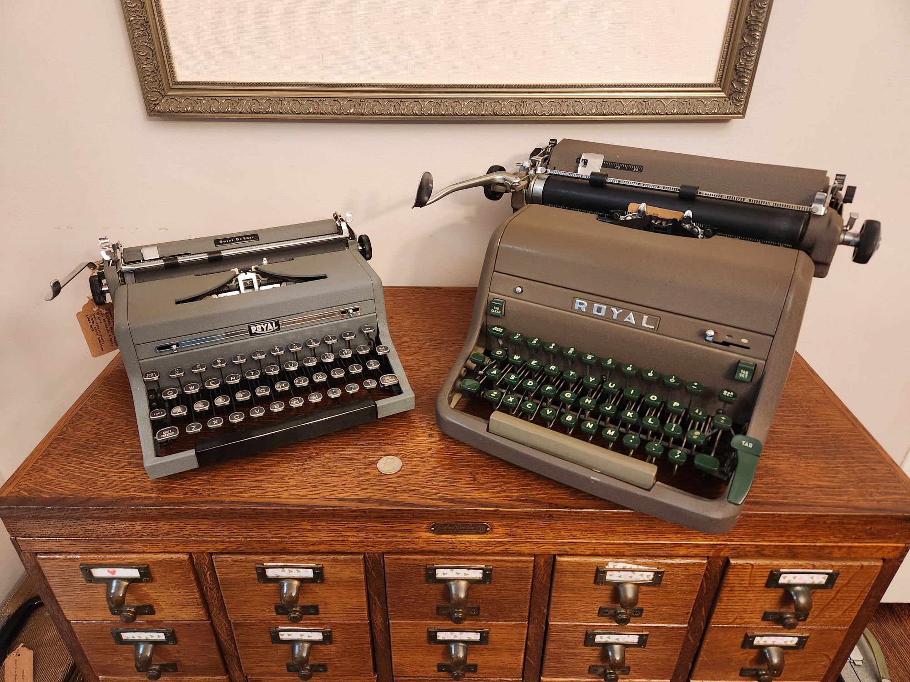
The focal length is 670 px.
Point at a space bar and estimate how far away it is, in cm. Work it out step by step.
Location: (574, 450)
Edges: (490, 419), (654, 479)
Apparent size = √((654 - 490)² + (479 - 419)²) = 175 px
Real size ≈ 16.5 cm
Distance = focal length × real size / apparent size = 670 × 16.5 / 175 = 63.2 cm
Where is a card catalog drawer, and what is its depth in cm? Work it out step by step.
Location: (792, 592)
Edges: (718, 599), (871, 584)
Apparent size = √((871 - 718)² + (599 - 584)²) = 154 px
Real size ≈ 15.4 cm
Distance = focal length × real size / apparent size = 670 × 15.4 / 154 = 67.0 cm
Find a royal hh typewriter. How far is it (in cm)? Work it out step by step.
Location: (640, 318)
Edges: (502, 456), (804, 169)
Apparent size = √((804 - 502)² + (456 - 169)²) = 417 px
Real size ≈ 42.9 cm
Distance = focal length × real size / apparent size = 670 × 42.9 / 417 = 68.9 cm
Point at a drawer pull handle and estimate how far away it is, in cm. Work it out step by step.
Location: (797, 593)
Edges: (767, 620), (825, 570)
Apparent size = √((825 - 767)² + (620 - 570)²) = 77 px
Real size ≈ 7.6 cm
Distance = focal length × real size / apparent size = 670 × 7.6 / 77 = 66.1 cm
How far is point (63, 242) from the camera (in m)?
0.959
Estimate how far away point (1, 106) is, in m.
0.867
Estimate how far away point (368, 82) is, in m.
0.880
